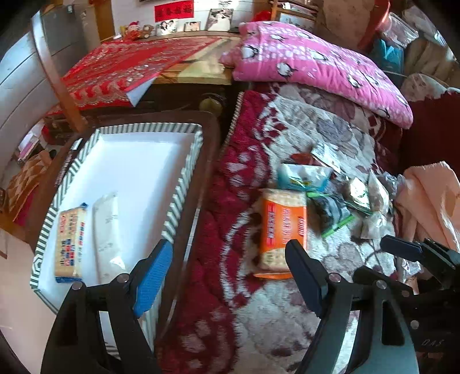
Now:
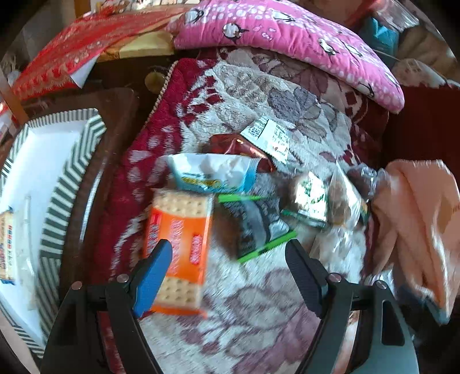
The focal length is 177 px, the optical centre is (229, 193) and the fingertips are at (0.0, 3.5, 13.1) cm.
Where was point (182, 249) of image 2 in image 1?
[292, 227]
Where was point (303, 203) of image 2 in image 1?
[356, 197]
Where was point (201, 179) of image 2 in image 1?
[300, 180]
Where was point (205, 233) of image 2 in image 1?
[305, 216]
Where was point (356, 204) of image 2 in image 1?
[386, 198]
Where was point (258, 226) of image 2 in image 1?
[335, 210]
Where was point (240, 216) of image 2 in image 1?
[324, 204]
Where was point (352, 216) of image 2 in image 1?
[384, 205]
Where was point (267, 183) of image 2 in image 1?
[331, 186]
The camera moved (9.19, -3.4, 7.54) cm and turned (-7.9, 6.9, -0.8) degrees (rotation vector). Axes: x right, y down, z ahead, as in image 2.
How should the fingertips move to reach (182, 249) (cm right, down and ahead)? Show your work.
In image 1: (292, 227)
Lens distortion: too large to triangulate
Depth ≈ 14.1 cm
Right of the camera ≈ -4.0 cm
Down from the camera ≈ 4.8 cm
Offset = (right, down, depth) − fingertips = (-4.0, 4.8, 14.1) − (0.0, 3.5, 13.1) = (-4.0, 1.3, 1.0) cm
If I closed now, would that point be between the fingertips? maybe
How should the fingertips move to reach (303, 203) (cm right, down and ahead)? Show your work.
In image 1: (356, 197)
Lens distortion: significant, but it mostly cancels in the depth
Without the rotation = (356, 197) rotated by (7.9, -6.9, 0.8) degrees = (327, 175)
Disparity in y = 175 − 203 = -28 px
Pixels from centre = 175 − 193 = -18 px
Depth = (focal length × move down − pixels from centre × move ahead) / disparity = (177 × (-3.4) − (-18) × 7.54) / (-28) = (-601.8 − (-135.72)) / (-28) = -466.08 / (-28) = 16.6 cm
Right of the camera ≈ 7.5 cm
Down from the camera ≈ 1.0 cm
Offset = (right, down, depth) − fingertips = (7.5, 1.0, 16.6) − (0.0, 3.5, 13.1) = (7.5, -2.5, 3.5) cm
If I closed now, would that point be between the fingertips? no
